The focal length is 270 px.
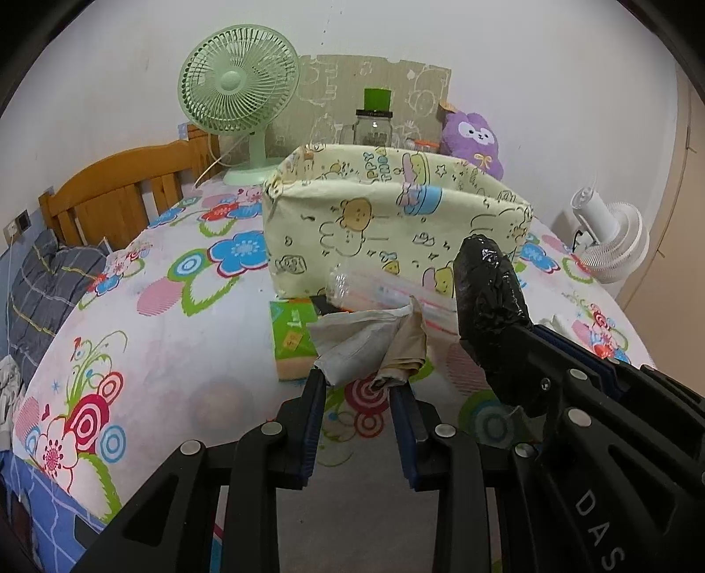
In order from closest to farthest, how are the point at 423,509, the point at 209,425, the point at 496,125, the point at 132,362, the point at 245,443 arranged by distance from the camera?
the point at 245,443 < the point at 423,509 < the point at 209,425 < the point at 132,362 < the point at 496,125

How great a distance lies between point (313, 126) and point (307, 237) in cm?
53.4

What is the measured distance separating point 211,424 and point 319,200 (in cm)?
15.0

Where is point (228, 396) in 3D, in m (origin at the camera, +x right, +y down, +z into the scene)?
(-0.080, 0.055, 0.151)

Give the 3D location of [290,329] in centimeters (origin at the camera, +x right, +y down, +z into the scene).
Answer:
(-4.0, 1.3, 16.2)

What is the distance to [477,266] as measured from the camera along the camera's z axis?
0.127 meters

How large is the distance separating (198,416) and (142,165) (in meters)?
0.773

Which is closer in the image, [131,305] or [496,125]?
[131,305]

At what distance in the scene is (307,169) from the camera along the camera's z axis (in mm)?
261

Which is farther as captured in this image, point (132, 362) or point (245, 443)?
point (132, 362)

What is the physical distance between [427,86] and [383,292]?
0.609 metres

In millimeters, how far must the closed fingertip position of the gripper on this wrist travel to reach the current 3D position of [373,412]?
35

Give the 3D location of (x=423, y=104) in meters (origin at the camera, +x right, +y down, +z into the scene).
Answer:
(0.161, -0.481, 0.494)

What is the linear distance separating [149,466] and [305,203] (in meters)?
0.190

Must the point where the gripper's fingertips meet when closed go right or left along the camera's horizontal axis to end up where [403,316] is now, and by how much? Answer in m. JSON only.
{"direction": "right", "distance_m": 0.021}

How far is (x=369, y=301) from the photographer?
159mm

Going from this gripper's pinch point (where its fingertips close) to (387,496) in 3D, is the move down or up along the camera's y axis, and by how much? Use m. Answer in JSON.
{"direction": "down", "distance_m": 0.062}

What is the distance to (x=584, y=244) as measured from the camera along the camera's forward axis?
21.83 inches

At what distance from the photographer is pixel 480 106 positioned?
479 millimetres

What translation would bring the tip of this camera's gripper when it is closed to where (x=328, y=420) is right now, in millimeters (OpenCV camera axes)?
(-15, 30, 16)

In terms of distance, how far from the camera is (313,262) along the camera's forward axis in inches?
7.29

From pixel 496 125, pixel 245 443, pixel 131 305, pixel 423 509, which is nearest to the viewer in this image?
pixel 245 443

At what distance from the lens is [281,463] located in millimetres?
65

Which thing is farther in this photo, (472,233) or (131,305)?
(131,305)

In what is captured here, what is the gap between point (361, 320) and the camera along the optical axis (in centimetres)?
12.0

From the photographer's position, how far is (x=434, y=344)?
0.628 feet

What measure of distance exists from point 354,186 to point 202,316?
158 mm
